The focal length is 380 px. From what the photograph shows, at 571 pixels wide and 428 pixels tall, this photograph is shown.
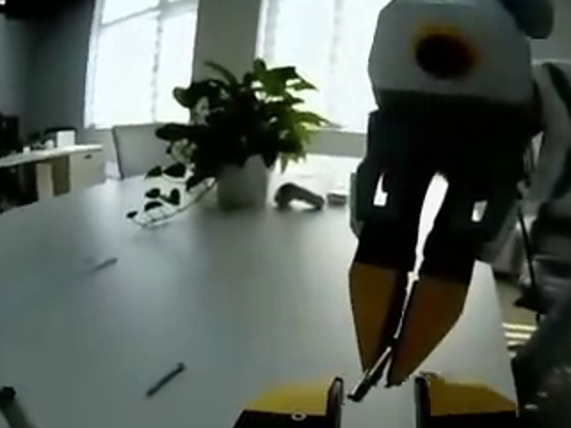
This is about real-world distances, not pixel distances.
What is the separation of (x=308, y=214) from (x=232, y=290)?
41.3 cm

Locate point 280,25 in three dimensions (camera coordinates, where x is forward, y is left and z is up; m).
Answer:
(2.590, 0.097, 1.399)

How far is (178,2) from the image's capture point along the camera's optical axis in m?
3.051

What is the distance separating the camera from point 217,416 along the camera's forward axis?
0.876ft

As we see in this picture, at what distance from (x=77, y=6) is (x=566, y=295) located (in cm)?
532.9

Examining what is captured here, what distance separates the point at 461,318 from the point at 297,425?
37.9 cm

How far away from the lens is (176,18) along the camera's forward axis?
3.089m

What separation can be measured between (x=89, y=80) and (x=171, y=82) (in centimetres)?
138.9

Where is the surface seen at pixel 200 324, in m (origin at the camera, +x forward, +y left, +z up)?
(0.405, 0.099, -0.121)

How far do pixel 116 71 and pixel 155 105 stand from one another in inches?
30.69

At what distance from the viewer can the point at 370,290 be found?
14.6 centimetres

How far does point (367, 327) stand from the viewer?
5.55 inches

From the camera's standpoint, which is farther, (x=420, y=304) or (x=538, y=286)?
(x=538, y=286)

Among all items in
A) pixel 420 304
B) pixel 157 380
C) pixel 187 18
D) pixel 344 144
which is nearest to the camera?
pixel 420 304

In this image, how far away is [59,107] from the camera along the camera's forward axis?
4.109 metres

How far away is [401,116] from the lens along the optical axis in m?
0.177

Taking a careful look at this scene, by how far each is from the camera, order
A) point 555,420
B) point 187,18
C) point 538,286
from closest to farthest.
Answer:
1. point 555,420
2. point 538,286
3. point 187,18

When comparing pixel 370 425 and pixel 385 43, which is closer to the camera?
pixel 385 43

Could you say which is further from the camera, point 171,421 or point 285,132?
point 285,132

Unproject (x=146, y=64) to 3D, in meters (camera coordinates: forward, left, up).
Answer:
(3.337, 1.423, 1.420)

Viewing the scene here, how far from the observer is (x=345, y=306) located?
1.457ft

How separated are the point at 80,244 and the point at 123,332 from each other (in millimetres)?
346

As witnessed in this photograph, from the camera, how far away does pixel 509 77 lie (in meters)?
0.130
